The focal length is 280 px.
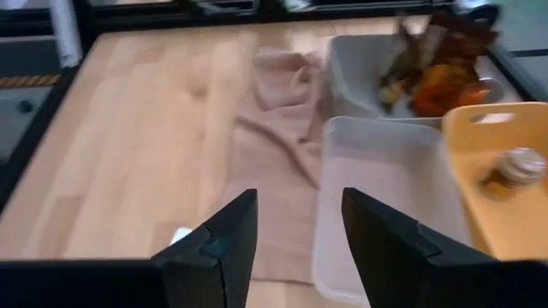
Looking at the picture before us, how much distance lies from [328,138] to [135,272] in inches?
12.26

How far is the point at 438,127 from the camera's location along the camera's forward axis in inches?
12.81

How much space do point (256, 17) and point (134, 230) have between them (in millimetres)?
452

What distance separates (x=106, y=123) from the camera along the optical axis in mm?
408

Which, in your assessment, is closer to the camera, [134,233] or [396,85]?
[134,233]

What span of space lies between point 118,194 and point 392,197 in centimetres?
33.1

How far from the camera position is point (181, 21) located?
0.548 m

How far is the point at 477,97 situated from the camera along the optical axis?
0.319 metres

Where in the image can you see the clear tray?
(386, 185)

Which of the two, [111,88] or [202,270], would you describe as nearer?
[202,270]

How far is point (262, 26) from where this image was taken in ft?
1.811

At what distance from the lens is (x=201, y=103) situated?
42.7cm

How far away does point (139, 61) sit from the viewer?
0.496m

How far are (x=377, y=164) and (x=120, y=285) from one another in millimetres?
350

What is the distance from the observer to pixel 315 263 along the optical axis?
0.279 m

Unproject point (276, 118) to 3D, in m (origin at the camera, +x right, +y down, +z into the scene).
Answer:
(0.002, -0.049, 0.385)

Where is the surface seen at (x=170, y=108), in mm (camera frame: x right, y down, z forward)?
(-159, -70, 422)

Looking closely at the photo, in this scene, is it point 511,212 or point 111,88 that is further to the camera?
point 111,88

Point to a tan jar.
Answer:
(507, 165)
